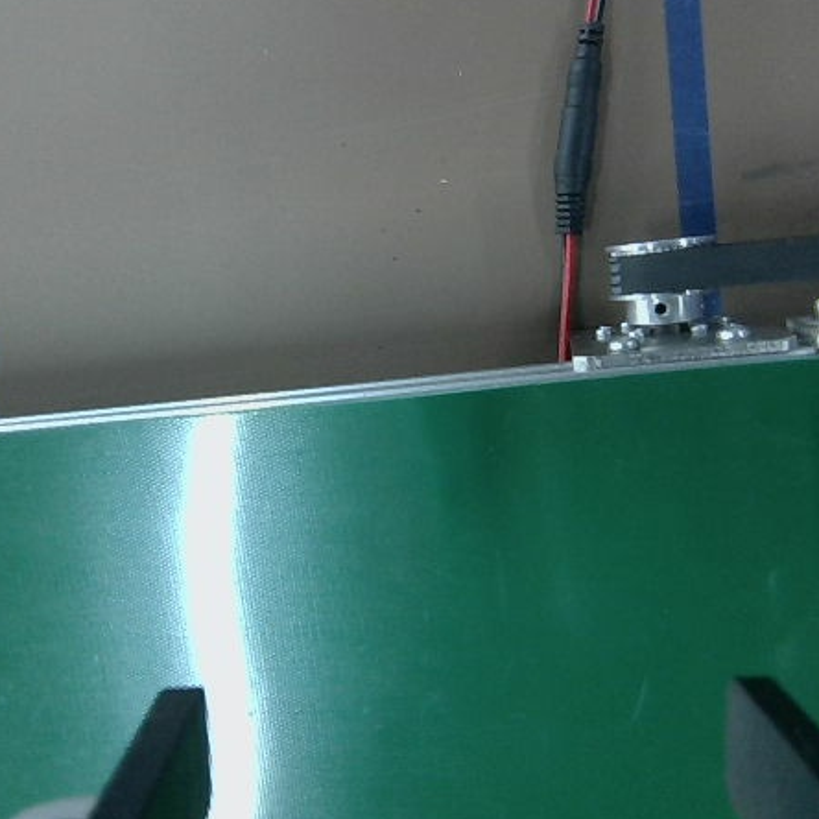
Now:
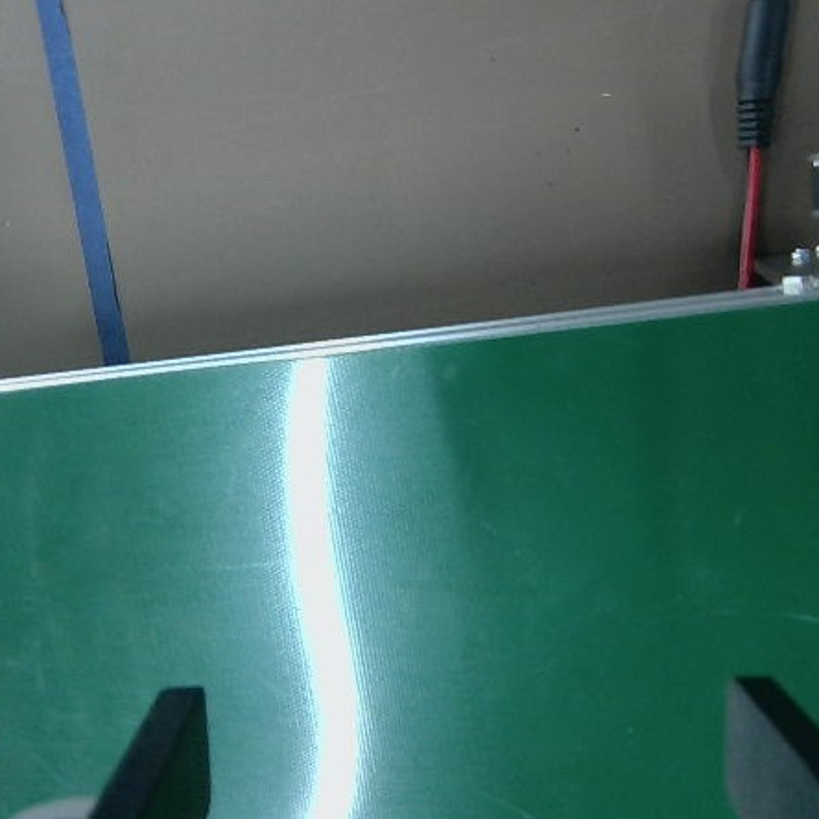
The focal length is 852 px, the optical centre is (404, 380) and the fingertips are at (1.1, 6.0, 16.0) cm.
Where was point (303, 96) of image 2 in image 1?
[167, 168]
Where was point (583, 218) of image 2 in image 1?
[425, 290]
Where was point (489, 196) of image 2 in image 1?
[340, 267]
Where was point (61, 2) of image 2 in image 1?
out of view
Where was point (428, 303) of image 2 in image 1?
[287, 362]
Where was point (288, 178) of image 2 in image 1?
[153, 242]
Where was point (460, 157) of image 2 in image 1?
[313, 231]
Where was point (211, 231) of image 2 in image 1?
[77, 288]
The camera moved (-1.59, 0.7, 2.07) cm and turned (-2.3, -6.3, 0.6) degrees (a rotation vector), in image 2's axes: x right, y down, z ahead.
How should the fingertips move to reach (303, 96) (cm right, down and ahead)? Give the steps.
Same point in image 1: (167, 168)
Lens distortion: small
Without the rotation = (167, 168) rotated by (2.3, 6.3, -0.6) degrees = (261, 139)
Parallax in y = 139 - 96 = 43 px
Pixels from centre = 139 - 380 = -241 px
Depth = (focal length * move down - pixels from centre * move ahead) / parallax = (852 * 0.7 - (-241) * 2.07) / 43 = (596.4 - (-498.87)) / 43 = 1095.27 / 43 = 25.5 cm
Right of the camera = (x - centre x) * depth / focal length = (303 - 404) * 25.5 / 852 = -3.0 cm
Down from the camera = (y - centre y) * depth / focal length = (96 - 380) * 25.5 / 852 = -8.5 cm
From the fingertips = (right, down, depth) - fingertips = (-3.0, -8.5, 25.5) - (1.1, 6.0, 16.0) = (-4.1, -14.5, 9.5) cm
Between the fingers? no
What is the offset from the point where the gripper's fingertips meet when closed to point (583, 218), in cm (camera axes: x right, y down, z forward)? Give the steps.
Same point in image 1: (425, 290)
Lens distortion: small
Without the rotation = (425, 290) rotated by (2.3, 6.3, -0.6) degrees = (519, 254)
Parallax in x = 519 - 583 = -64 px
Pixels from centre = 519 - 404 = 115 px
Depth = (focal length * move right - pixels from centre * move ahead) / parallax = (852 * (-1.59) - 115 * 2.07) / (-64) = (-1354.68 - 238.05) / (-64) = -1592.73 / (-64) = 24.9 cm
Right of the camera = (x - centre x) * depth / focal length = (583 - 404) * 24.9 / 852 = 5.2 cm
Down from the camera = (y - centre y) * depth / focal length = (218 - 380) * 24.9 / 852 = -4.7 cm
From the fingertips = (right, down, depth) - fingertips = (5.2, -4.7, 24.9) - (1.1, 6.0, 16.0) = (4.1, -10.7, 8.9) cm
Between the fingers? no
